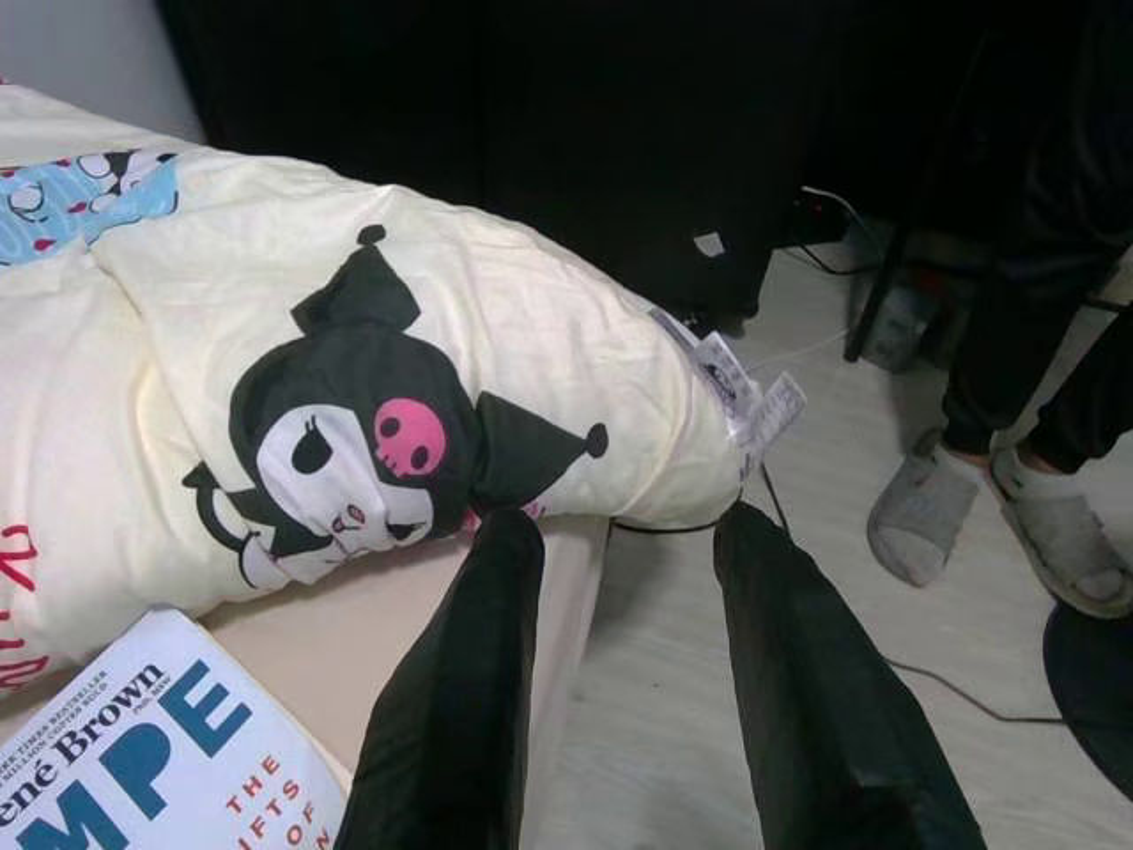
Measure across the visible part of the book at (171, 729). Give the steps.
True size: about 13.2 cm
Endpoints: (22, 729), (301, 729)
Size in pixels = 301 - 22 = 279 px
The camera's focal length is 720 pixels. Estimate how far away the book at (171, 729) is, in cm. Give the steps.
Depth = focal length * true size / size in pixels = 720 * 13.2 / 279 = 34.1 cm
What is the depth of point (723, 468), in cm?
48.0
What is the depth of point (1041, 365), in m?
0.923
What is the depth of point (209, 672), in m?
0.357
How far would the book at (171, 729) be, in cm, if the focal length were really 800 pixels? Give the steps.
Depth = focal length * true size / size in pixels = 800 * 13.2 / 279 = 37.8 cm
